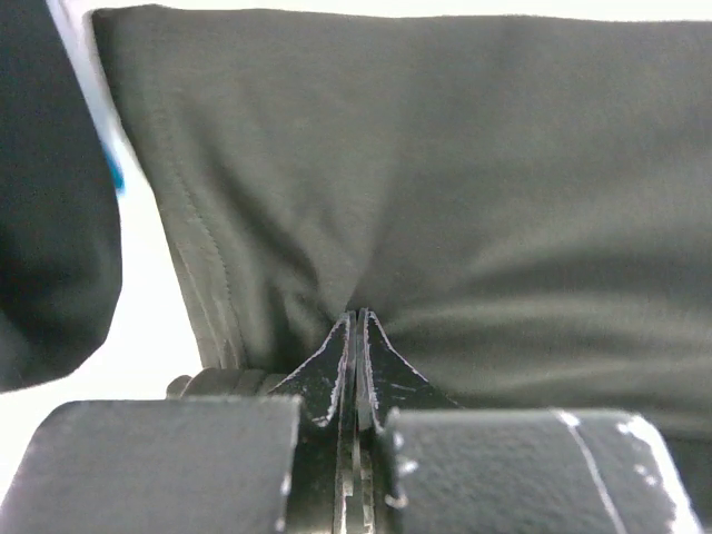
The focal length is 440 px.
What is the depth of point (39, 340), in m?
0.102
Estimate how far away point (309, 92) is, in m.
0.109
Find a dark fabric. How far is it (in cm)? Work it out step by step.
Position in the image: (60, 233)
Opposite edges: (60, 40), (60, 376)
Apparent span = 376 - 40 = 336 px
Physical span ≈ 8.0 cm
Depth = focal length * physical span / apparent span = 440 * 8.0 / 336 = 10.5 cm
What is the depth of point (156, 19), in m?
0.104
